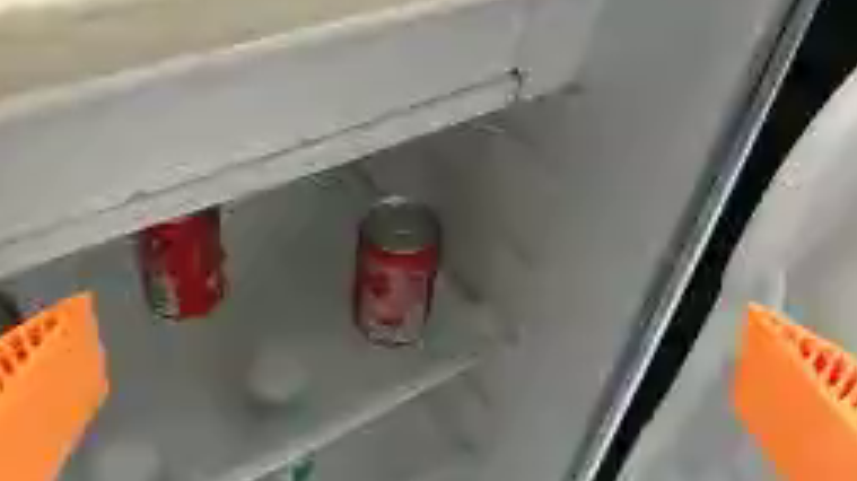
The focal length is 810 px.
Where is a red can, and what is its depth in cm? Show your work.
Position in the image: (401, 235)
Edge pixels: (390, 344), (403, 199)
Size in pixels = sqrt((403 - 390)^2 + (344 - 199)^2) = 146 px
Physical size: about 10.6 cm
Depth = focal length * physical size / size in pixels = 810 * 10.6 / 146 = 58.8 cm
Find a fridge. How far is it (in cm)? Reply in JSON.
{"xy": [692, 72], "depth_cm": 39.5}
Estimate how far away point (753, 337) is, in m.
0.175
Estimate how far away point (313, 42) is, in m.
0.213
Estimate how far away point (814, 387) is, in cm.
14.9
